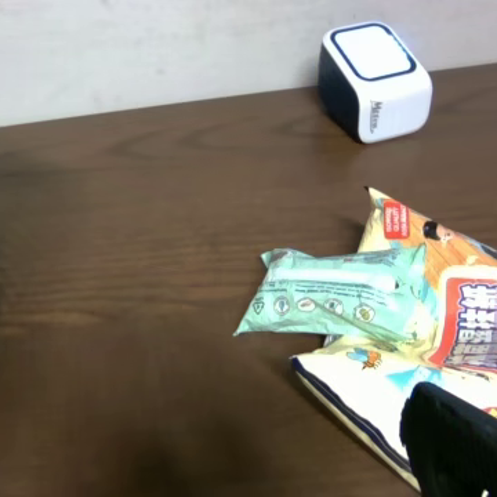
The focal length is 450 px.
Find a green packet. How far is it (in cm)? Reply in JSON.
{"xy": [345, 294], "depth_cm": 28.4}
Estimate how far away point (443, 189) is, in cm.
42.4
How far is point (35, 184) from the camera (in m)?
0.491
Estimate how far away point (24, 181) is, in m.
0.498
